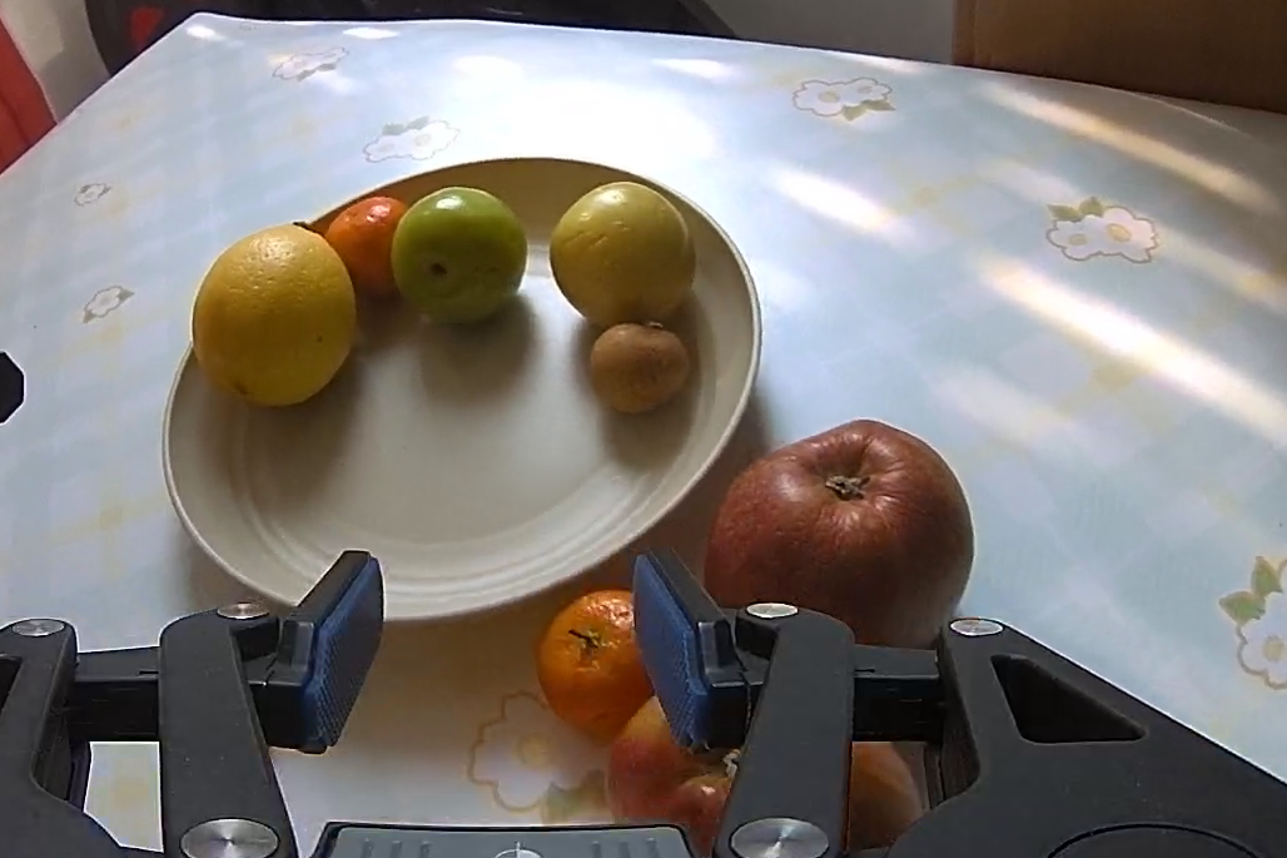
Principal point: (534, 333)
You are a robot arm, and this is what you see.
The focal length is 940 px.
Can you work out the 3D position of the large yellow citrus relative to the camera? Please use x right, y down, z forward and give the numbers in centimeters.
(-7.6, -1.1, 29.7)
